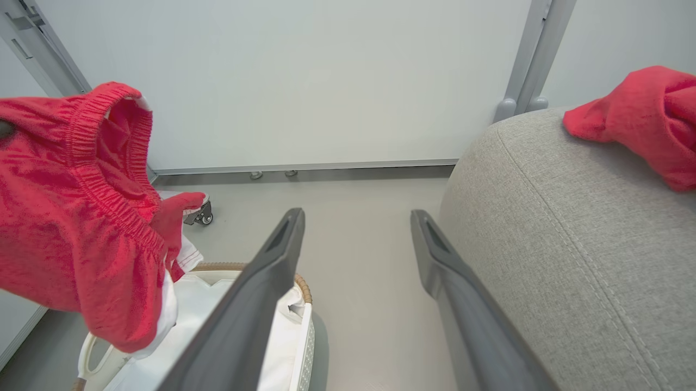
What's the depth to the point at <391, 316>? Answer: 49.1 centimetres
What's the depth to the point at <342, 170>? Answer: 82.3 centimetres
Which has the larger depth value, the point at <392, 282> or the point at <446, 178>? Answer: The point at <446, 178>
